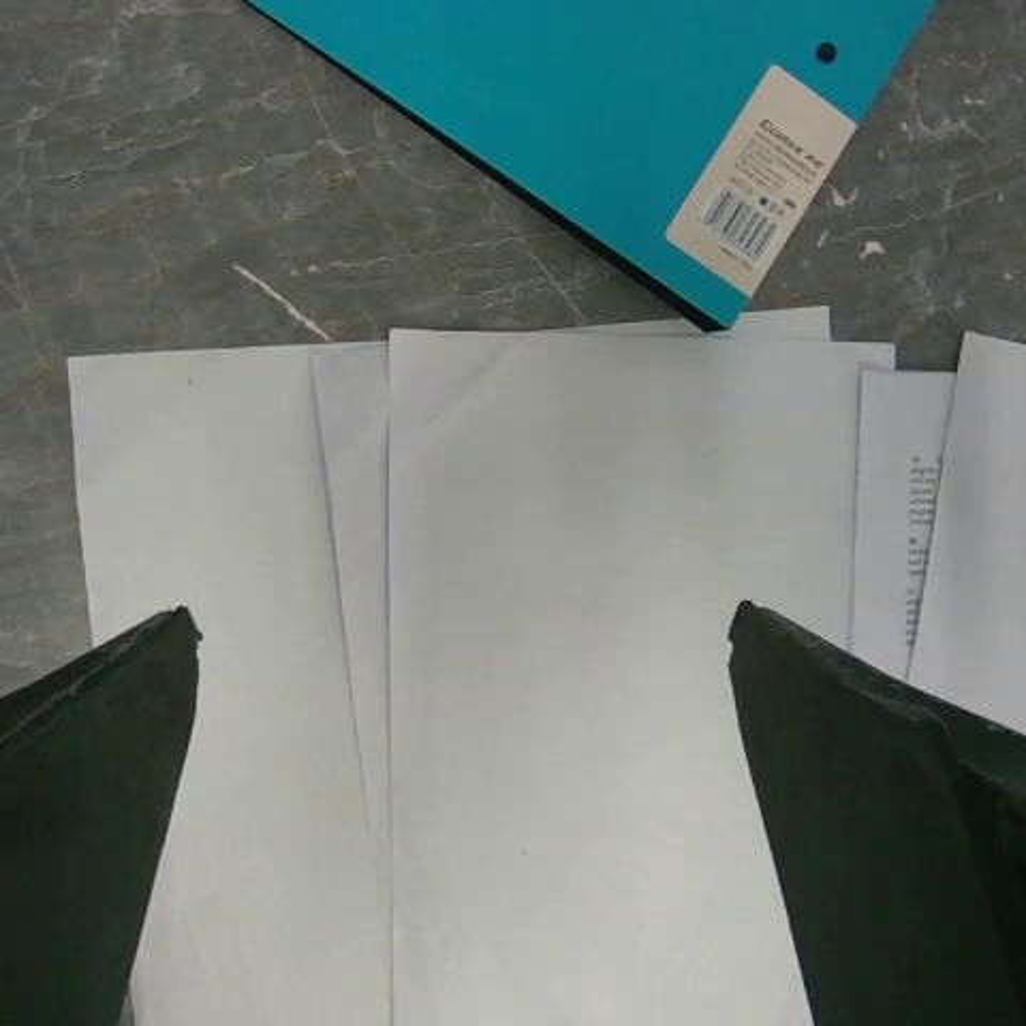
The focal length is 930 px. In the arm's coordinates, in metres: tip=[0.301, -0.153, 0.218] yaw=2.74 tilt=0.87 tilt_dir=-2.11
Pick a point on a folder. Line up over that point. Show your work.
Folder: pixel (659, 116)
Spot straight below the gripper: (379, 550)
Error right in the image: about 0.102 m
Error up in the image: about 0.163 m
Image right, in the arm's axes = (cos(yaw), sin(yaw)) = (cos(2.74), sin(2.74)) = (-0.920, 0.391)
Image up, in the arm's axes = (-sin(yaw), cos(yaw)) = (-0.391, -0.920)
Move = error right * image right + error up * image up = 0.102 * (-0.920, 0.391) + 0.163 * (-0.391, -0.920) = (-0.158, -0.110) m
Target = tip + move = (0.301, -0.153) + (-0.158, -0.110) = (0.143, -0.263) m
Length of the move = sqrt((-0.158)^2 + (-0.110)^2) = 0.193 m
Lined up before the move (within 0.02 m)? 0.193 >= 0.02, so no
